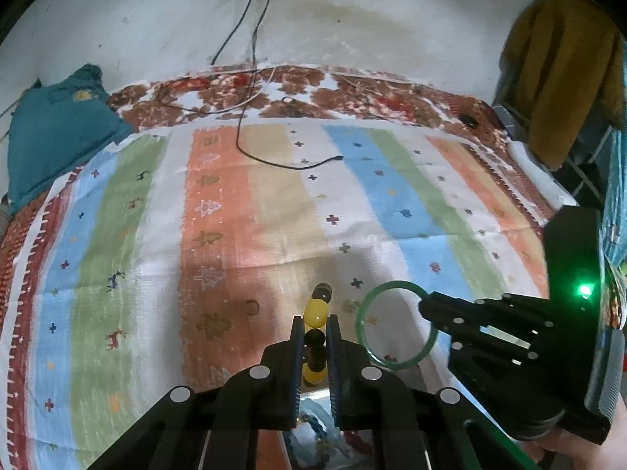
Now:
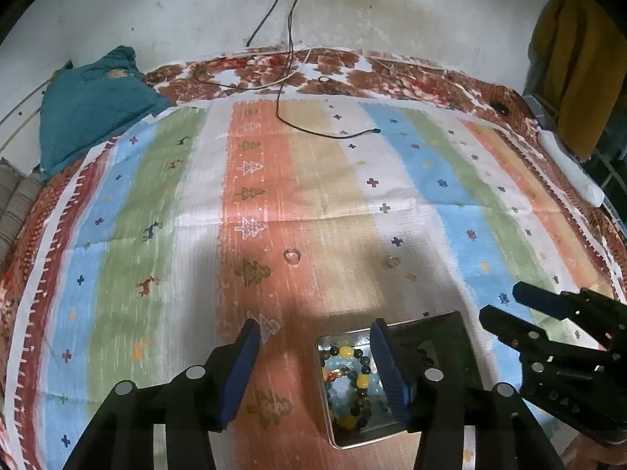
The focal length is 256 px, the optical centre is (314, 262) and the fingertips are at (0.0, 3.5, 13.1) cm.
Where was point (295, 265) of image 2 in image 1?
[255, 317]
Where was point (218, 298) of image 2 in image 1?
[182, 354]
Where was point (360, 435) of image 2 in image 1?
out of view
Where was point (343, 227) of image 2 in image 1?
[302, 272]
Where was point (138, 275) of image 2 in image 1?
[106, 328]
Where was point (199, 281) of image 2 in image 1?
[164, 336]
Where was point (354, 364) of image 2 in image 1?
[314, 410]
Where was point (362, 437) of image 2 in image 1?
out of view
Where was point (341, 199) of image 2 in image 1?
[301, 241]
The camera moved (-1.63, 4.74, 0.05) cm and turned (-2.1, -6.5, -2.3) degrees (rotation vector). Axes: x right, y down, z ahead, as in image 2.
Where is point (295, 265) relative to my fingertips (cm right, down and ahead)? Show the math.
In image 1: (255, 317)
Lens distortion: small
Without the rotation = (255, 317) rotated by (2.1, 6.5, 2.3) degrees = (283, 305)
Parallax in y = 305 - 265 = 40 px
Pixels from centre = 305 - 262 = 43 px
Depth = (focal length * move down - pixels from centre * move ahead) / parallax = (256 * 4.74 - 43 * 0.05) / 40 = (1213.44 - 2.15) / 40 = 1211.29 / 40 = 30.3 cm
Right of the camera = (x - centre x) * depth / focal length = (295 - 314) * 30.3 / 256 = -2.2 cm
Down from the camera = (y - centre y) * depth / focal length = (265 - 262) * 30.3 / 256 = 0.4 cm
Offset = (right, down, depth) - fingertips = (-2.2, 0.4, 30.3) - (0.0, 3.5, 13.1) = (-2.2, -3.1, 17.2) cm
Would the fingertips close on that exact spot? no
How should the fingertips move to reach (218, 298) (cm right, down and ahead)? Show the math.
In image 1: (182, 354)
Lens distortion: too large to triangulate
Estimated depth ≈ 26.2 cm
Right of the camera ≈ -10.4 cm
Down from the camera ≈ 3.8 cm
Offset = (right, down, depth) - fingertips = (-10.4, 3.8, 26.2) - (0.0, 3.5, 13.1) = (-10.4, 0.3, 13.1) cm
Would the fingertips close on that exact spot? no
